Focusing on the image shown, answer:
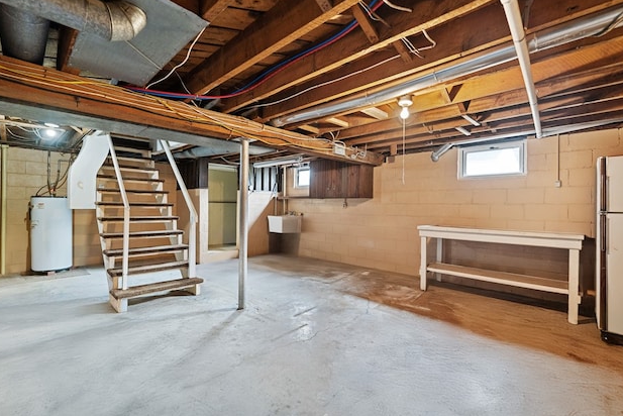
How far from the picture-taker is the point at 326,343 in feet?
7.62

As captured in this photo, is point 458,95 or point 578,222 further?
point 578,222

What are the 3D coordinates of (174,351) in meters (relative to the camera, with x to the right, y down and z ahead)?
(-1.04, 1.09, 2.15)

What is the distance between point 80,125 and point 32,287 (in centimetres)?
265

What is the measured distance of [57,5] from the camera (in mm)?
1163

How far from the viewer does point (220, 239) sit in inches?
279

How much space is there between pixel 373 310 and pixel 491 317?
1189mm

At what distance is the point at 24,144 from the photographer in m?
4.38

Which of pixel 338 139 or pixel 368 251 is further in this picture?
pixel 368 251

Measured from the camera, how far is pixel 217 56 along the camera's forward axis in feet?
6.64

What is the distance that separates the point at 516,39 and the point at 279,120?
2.16 m

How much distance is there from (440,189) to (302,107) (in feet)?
9.11

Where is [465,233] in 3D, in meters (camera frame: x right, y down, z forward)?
(1.87, 0.31, 3.45)

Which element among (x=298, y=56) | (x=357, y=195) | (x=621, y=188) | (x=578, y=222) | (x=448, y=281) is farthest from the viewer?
(x=357, y=195)

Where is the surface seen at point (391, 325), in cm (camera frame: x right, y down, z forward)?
(75, 111, 270)

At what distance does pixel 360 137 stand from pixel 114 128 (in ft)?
9.53

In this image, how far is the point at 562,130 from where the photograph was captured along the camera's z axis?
320 cm

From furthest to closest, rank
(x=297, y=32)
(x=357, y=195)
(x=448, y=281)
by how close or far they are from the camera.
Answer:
(x=357, y=195)
(x=448, y=281)
(x=297, y=32)

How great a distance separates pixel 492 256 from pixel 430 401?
2.88 meters

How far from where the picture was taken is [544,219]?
3.54 metres

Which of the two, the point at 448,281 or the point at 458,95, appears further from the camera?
the point at 448,281

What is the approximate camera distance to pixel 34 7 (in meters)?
1.15

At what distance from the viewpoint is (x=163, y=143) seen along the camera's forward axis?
3959 mm
